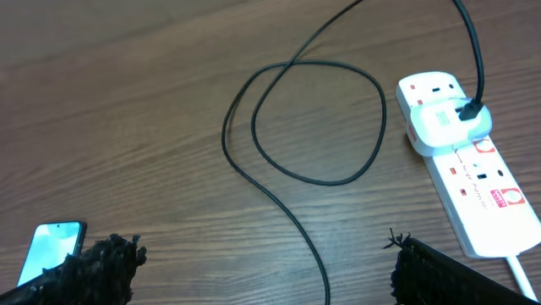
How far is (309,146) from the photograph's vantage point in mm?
346

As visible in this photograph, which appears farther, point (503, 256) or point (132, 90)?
point (132, 90)

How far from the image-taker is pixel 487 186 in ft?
0.857

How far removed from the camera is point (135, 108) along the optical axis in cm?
43.9

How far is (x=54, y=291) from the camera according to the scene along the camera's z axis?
0.060 metres

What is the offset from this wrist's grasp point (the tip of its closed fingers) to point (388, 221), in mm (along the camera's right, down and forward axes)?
(128, 40, 196)

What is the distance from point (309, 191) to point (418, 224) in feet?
0.386

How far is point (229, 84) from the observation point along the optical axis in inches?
16.47

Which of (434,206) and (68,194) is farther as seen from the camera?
(68,194)

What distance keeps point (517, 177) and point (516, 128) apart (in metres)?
0.059

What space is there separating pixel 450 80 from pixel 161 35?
1.535 feet

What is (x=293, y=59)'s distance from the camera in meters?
0.405

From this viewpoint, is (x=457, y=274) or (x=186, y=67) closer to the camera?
(x=457, y=274)

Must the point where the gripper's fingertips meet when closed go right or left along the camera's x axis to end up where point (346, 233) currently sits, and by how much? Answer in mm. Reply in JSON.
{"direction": "right", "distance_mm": 84}

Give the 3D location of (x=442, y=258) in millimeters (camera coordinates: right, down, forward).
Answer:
(48, 30, 75)

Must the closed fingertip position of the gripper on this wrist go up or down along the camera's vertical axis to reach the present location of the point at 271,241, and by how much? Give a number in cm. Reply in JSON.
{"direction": "down", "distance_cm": 6.7}

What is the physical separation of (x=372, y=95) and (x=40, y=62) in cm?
63.4

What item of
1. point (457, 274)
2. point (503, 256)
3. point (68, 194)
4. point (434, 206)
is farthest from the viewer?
point (68, 194)

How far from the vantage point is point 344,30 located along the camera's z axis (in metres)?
0.415

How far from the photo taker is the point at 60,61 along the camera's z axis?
53.6 centimetres

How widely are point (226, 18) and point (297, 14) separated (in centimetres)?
12.7

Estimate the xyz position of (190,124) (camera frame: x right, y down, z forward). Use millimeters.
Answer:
(-113, -38, 401)

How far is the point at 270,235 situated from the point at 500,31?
398mm

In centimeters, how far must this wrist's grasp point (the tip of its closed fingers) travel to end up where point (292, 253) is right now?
21.9

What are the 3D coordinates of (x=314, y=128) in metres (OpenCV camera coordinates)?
(0.061, -0.030, 0.356)

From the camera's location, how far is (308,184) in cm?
32.7

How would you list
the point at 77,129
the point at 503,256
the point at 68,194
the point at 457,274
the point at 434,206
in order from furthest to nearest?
the point at 77,129, the point at 68,194, the point at 434,206, the point at 503,256, the point at 457,274
